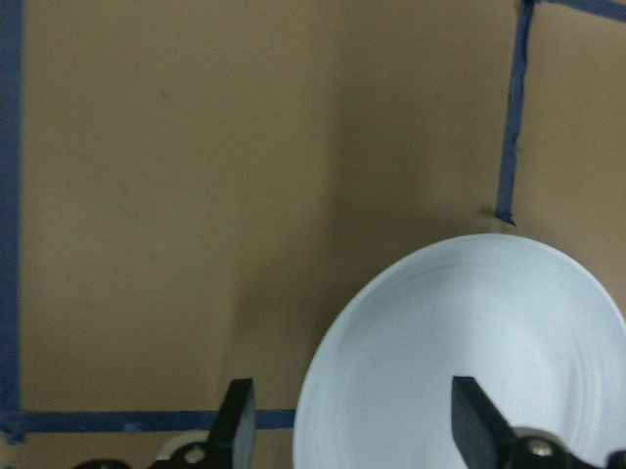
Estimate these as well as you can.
Input: Going by depth from the camera, is the point at (76,434) the nearer one relative to the point at (446,339)?
Output: Yes
Input: Of the point at (584,45) and the point at (214,188), is the latter farther from the camera?
Output: No
Input: Estimate the camera's range to the point at (253,228). Report lengths in mm.
Output: 224 millimeters
Input: The point at (253,228) to the point at (250,254), how far in mm?
Output: 13 millimeters
Input: How far does the point at (323,430) lie from the point of view of this shot in mm?
Output: 228 millimeters
